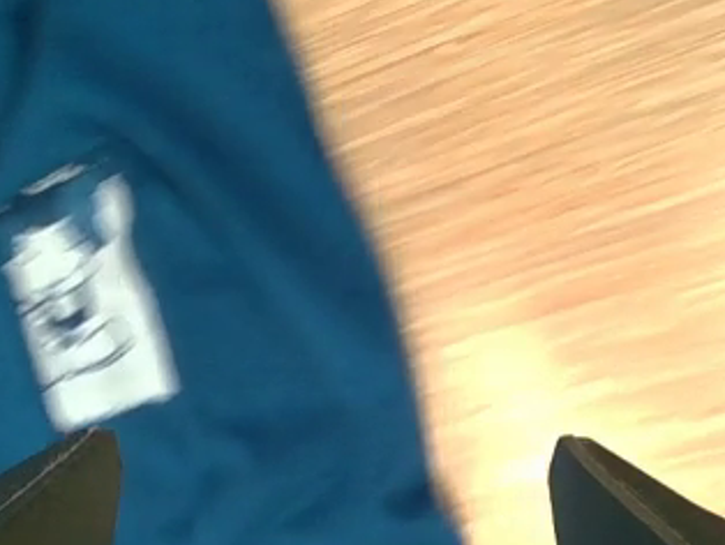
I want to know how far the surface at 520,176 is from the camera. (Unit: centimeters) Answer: 31.6 cm
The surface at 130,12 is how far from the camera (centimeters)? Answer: 33.4 cm
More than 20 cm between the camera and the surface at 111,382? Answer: yes
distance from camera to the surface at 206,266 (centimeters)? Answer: 34.2 cm
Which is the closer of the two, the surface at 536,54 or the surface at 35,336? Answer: the surface at 536,54
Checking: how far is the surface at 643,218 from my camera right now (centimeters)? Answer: 30.8 cm
